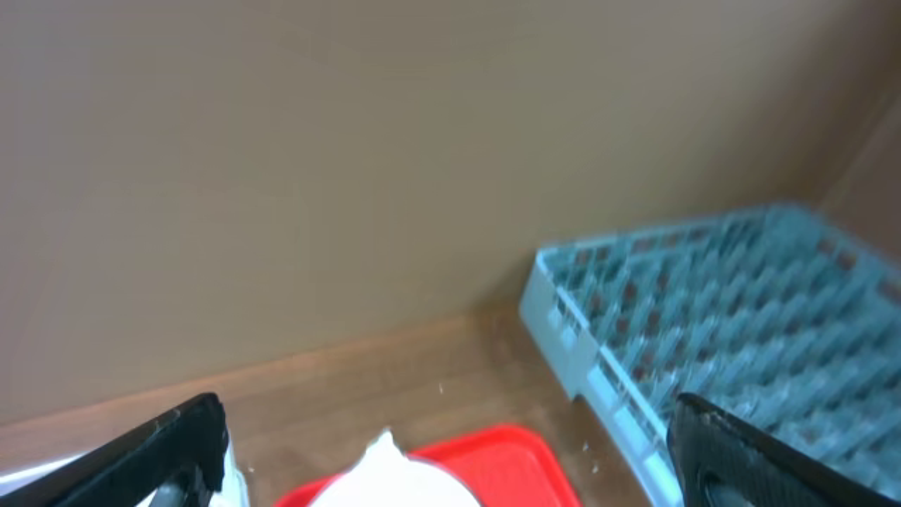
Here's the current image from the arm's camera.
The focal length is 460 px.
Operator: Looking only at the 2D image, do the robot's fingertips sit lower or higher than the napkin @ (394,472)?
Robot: higher
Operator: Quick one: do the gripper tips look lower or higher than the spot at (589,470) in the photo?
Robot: higher
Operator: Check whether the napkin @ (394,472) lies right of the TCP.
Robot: no
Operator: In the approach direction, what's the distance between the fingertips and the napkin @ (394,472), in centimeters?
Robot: 24.4 cm
